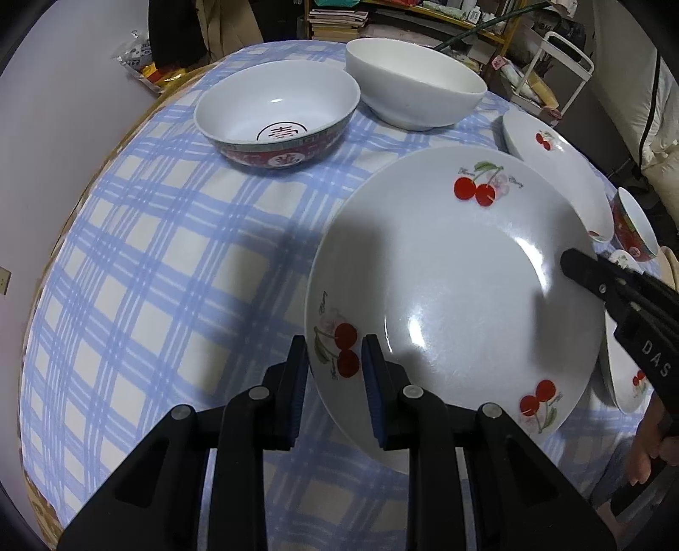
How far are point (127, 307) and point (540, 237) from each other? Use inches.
11.4 in
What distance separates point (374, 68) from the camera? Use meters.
0.149 m
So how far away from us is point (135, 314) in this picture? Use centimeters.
14.0 cm
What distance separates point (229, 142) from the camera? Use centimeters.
12.2 cm
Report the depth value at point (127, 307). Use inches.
5.6 in
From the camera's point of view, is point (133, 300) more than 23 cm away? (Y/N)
N
